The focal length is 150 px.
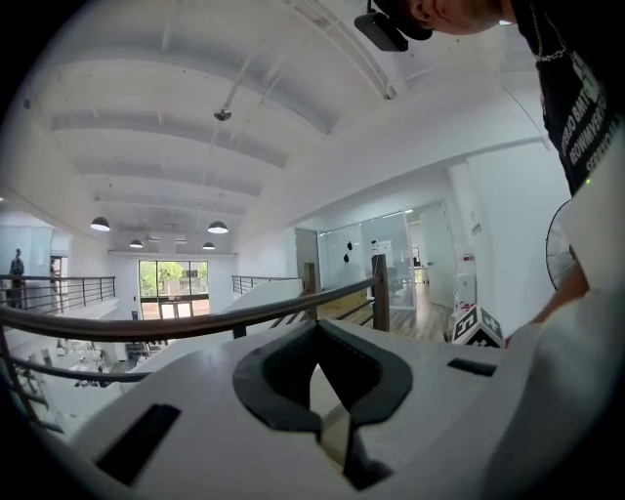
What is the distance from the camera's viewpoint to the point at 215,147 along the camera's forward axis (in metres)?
2.57

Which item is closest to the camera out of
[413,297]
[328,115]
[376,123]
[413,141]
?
[413,141]

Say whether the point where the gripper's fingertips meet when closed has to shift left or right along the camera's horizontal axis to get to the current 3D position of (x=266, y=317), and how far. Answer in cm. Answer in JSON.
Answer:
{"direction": "left", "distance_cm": 24.6}

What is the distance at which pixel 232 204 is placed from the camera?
499.8 cm

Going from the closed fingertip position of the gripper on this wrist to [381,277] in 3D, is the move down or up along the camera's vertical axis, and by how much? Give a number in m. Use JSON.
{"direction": "down", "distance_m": 0.313}

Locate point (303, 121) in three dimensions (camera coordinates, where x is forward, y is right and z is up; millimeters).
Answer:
(2117, -189, 2250)

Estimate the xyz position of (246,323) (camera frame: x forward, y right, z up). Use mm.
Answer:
(606, -311, -345)

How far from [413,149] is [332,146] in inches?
56.79

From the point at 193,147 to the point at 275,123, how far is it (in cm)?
193.6

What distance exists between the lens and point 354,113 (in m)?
1.99

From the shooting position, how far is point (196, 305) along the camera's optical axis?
18.870 ft

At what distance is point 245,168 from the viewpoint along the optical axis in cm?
343.9

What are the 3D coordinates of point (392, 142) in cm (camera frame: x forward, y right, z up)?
(160.1, 105.4, 145.2)

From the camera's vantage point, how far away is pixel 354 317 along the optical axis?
311.0 centimetres

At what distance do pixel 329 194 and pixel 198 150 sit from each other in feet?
10.37

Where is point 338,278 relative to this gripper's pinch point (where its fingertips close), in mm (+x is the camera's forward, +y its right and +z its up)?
(4671, 796, -922)

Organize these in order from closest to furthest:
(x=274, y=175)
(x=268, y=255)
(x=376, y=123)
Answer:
(x=376, y=123) → (x=274, y=175) → (x=268, y=255)

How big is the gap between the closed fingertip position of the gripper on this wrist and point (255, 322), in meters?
0.67

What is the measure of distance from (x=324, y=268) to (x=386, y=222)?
2439 millimetres

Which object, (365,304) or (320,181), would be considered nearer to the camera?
(365,304)

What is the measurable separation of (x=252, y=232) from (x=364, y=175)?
4084mm

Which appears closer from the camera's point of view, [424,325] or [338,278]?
[424,325]

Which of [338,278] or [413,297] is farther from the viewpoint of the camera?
[338,278]

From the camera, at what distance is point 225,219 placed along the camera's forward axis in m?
5.65

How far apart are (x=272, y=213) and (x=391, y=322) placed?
3836 mm

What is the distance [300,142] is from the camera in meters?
2.85

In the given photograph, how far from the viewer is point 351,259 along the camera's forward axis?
446.0cm
